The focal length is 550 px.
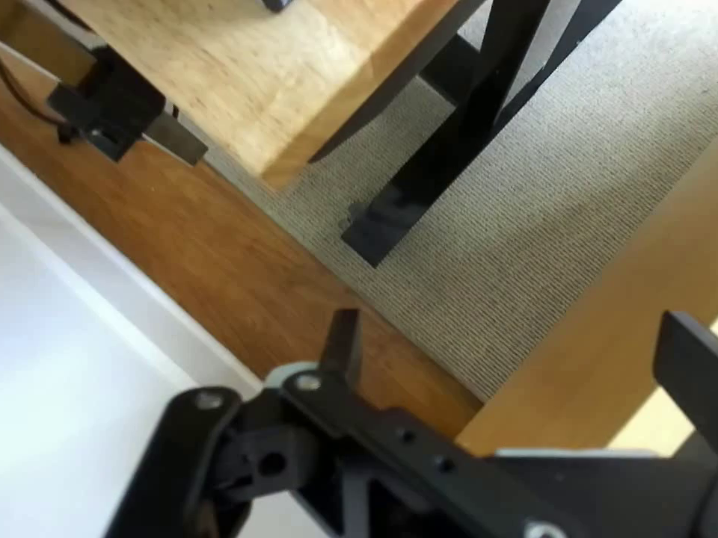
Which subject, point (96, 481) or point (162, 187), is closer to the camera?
point (96, 481)

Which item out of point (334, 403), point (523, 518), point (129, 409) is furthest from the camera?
point (129, 409)

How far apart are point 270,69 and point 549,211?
0.76 meters

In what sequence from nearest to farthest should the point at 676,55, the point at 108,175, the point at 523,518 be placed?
the point at 523,518 → the point at 676,55 → the point at 108,175

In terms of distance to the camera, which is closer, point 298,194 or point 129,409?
point 129,409

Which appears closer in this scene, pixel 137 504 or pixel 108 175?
pixel 137 504

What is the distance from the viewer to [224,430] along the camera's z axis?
0.10 m

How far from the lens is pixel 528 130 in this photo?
34.68 inches

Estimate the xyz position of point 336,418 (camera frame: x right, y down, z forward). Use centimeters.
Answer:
(-0.4, 2.7, 10.1)

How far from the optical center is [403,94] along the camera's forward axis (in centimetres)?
90.6

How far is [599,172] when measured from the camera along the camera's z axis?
0.86 metres

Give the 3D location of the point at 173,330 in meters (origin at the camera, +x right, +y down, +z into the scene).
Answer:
(-0.279, 0.094, 0.859)

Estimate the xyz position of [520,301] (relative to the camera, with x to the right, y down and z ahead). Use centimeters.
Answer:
(25.8, 5.2, 86.0)

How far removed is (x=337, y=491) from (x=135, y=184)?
3.113ft

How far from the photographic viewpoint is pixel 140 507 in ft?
0.28

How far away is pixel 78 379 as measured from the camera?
616 mm

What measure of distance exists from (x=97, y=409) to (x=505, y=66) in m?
0.56

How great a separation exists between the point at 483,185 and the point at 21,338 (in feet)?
2.15

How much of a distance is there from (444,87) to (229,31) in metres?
0.66

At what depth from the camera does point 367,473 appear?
0.09 m

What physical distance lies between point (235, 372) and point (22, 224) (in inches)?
14.78

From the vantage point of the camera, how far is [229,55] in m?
0.19

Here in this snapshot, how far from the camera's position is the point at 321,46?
184 mm
